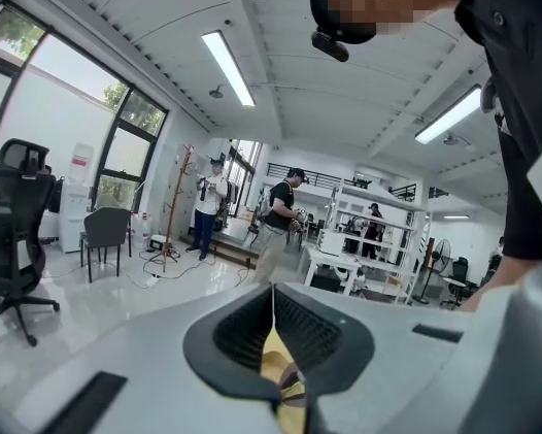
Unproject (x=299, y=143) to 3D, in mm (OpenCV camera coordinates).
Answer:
(636, -1634, 3238)

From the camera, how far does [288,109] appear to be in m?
2.389

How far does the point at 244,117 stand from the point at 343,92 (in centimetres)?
206.9

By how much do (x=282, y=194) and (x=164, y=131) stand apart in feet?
8.700

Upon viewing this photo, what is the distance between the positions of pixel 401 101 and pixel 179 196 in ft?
12.761

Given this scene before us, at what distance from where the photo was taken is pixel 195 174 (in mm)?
2997

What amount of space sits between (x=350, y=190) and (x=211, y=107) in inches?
127.95

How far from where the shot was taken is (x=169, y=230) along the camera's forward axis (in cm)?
186.8

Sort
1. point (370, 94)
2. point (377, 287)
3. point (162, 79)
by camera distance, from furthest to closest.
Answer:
point (377, 287) → point (162, 79) → point (370, 94)

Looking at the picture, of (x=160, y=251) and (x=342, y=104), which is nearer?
(x=342, y=104)

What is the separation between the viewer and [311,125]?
2.694 metres

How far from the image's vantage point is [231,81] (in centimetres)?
149.6

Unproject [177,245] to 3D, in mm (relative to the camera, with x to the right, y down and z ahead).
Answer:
(-1773, 568, 2712)

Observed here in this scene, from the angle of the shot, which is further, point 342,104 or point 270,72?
point 342,104

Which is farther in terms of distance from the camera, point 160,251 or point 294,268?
point 294,268

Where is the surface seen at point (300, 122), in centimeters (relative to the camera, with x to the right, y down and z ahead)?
(57.1, -183.1, 268.4)

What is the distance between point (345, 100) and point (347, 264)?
7.317 feet

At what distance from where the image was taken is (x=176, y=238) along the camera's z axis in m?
2.939

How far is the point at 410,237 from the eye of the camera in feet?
9.130

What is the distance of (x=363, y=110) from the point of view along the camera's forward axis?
186.0 cm

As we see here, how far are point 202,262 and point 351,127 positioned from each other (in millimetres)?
3508

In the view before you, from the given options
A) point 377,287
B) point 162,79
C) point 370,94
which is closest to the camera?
point 370,94

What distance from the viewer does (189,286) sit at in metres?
1.688
